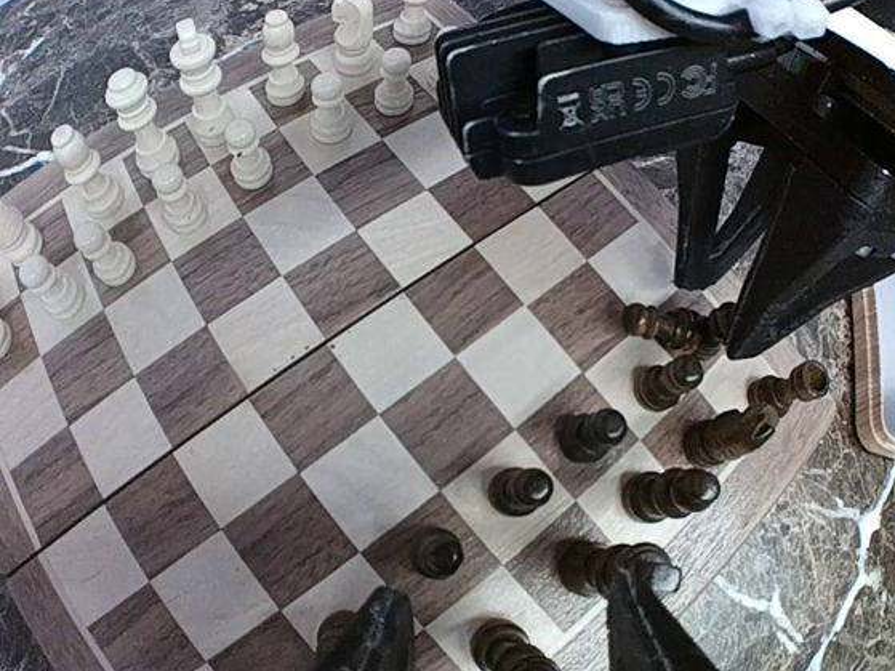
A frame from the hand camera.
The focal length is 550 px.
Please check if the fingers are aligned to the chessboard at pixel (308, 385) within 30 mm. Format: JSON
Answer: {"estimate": false}
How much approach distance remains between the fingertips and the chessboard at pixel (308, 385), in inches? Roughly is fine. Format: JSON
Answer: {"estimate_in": 3}
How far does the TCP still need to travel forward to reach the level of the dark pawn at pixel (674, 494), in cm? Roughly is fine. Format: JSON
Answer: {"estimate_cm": 4}
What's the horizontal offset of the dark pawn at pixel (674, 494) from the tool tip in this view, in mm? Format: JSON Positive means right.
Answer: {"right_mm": 45}
